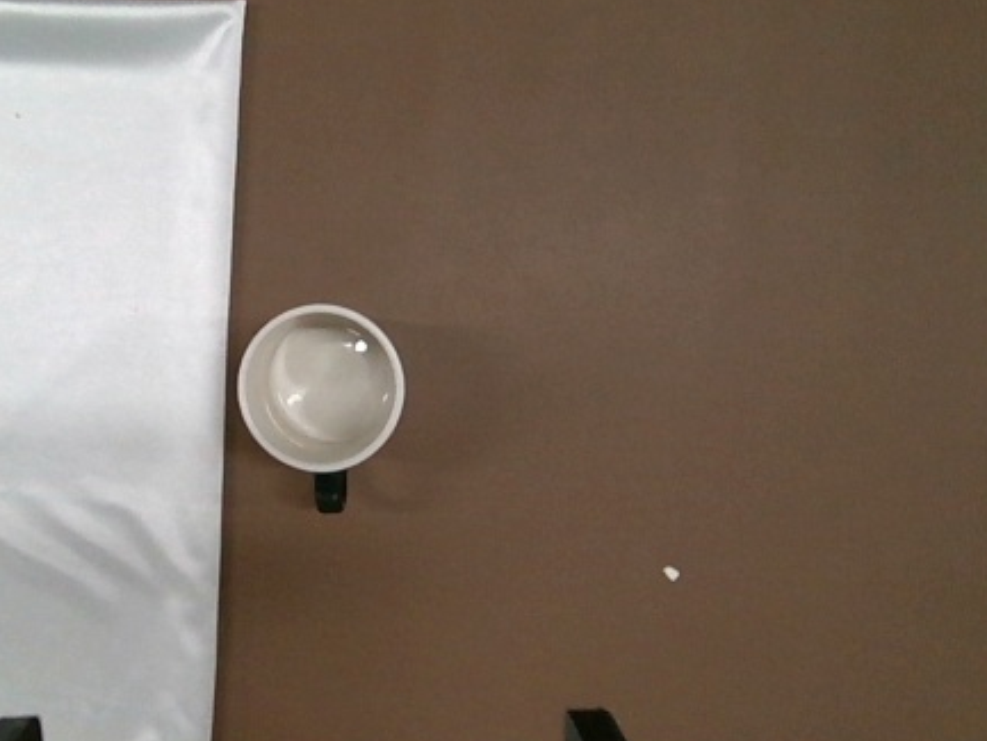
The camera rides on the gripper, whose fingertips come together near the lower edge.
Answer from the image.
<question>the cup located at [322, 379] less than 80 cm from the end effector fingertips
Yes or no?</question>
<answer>yes</answer>
